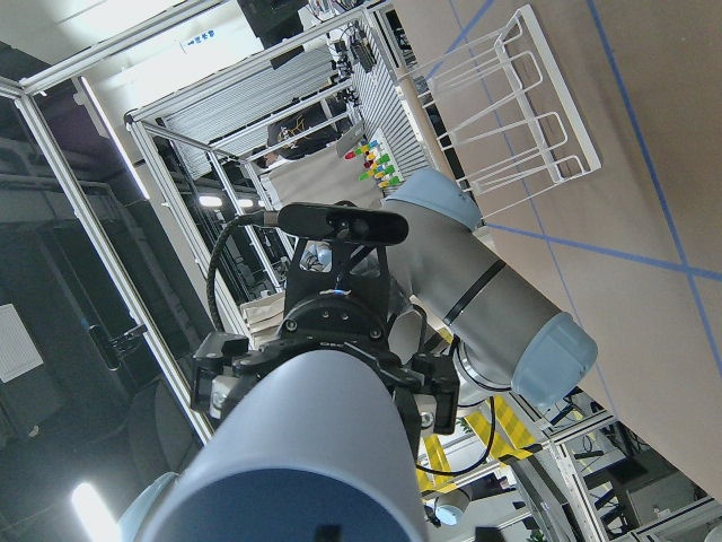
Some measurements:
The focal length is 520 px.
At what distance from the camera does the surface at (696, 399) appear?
27.2 inches
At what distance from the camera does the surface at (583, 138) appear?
26.0 inches
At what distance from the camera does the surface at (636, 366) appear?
32.7 inches
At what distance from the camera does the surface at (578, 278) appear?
35.7 inches
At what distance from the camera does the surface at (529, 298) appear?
20.0 inches
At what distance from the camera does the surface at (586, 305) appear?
36.6 inches
